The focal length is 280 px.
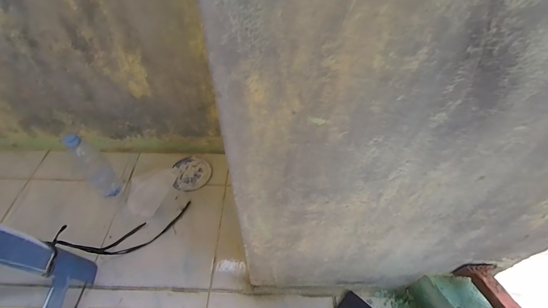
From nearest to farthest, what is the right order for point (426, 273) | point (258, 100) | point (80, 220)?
1. point (258, 100)
2. point (426, 273)
3. point (80, 220)

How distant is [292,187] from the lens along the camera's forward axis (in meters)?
0.34

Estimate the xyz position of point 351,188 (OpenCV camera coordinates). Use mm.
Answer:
(94, 42, 343)

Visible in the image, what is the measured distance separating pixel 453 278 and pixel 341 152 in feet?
1.72

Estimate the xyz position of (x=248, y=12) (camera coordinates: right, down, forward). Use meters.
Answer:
(-0.016, -0.090, 0.180)

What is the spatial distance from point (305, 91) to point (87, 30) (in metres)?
0.64

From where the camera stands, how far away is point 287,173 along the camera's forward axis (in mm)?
320

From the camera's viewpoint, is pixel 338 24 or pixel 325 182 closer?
pixel 338 24

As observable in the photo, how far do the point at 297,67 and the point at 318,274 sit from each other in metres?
0.53

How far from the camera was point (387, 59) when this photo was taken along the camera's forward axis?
20.7 centimetres

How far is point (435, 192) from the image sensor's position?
347 millimetres

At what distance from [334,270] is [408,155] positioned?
393mm

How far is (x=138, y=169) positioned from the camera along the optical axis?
3.022ft

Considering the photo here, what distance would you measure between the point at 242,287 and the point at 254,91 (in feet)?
1.99

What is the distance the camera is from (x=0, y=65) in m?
0.73

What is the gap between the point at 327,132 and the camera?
0.27 m

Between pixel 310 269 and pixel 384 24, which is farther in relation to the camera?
pixel 310 269

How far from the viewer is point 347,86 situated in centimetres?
22.6

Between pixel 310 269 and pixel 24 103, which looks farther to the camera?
pixel 24 103

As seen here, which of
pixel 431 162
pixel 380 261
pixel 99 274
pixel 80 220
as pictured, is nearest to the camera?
pixel 431 162

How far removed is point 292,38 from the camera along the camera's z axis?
0.20m

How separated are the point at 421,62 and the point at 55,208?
36.56 inches

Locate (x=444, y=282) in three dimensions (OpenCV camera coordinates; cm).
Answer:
(36.6, 27.5, 60.5)
